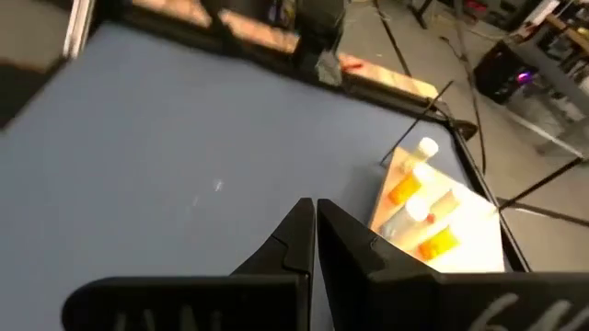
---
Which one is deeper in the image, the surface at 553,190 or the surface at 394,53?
The surface at 394,53

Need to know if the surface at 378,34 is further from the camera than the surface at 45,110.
Yes

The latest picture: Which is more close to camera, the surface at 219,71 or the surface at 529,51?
The surface at 219,71

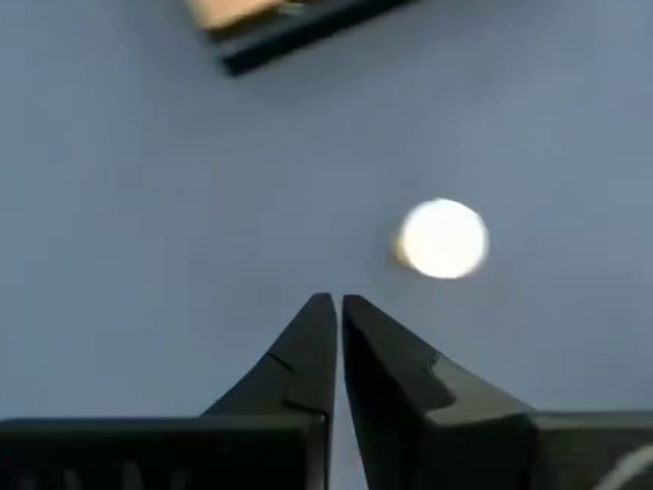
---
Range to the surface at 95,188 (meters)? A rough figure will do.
Around 0.2 m

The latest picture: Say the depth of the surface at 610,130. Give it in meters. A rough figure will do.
Around 0.2 m

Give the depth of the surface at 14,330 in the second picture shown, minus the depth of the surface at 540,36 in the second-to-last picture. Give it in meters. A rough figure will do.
-2.6 m

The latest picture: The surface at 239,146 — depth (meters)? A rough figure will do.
Around 0.2 m

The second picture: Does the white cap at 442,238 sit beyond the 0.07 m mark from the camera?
Yes

